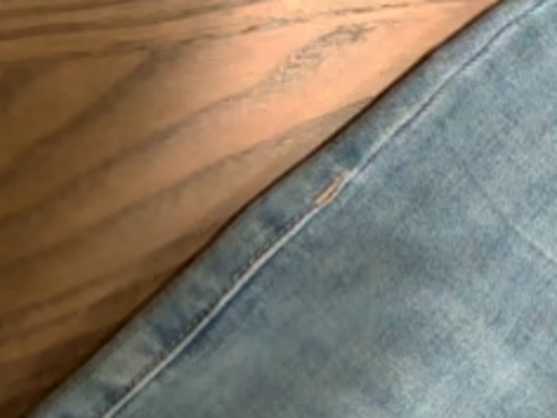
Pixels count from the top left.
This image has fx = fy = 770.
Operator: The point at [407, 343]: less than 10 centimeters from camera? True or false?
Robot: False
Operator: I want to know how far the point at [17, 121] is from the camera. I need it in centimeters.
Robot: 21.1 centimeters
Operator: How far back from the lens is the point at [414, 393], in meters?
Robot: 0.232 meters
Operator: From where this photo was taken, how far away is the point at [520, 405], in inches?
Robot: 9.3 inches
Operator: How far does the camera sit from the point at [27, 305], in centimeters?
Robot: 22.0 centimeters
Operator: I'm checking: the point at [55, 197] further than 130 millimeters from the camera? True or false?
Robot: True
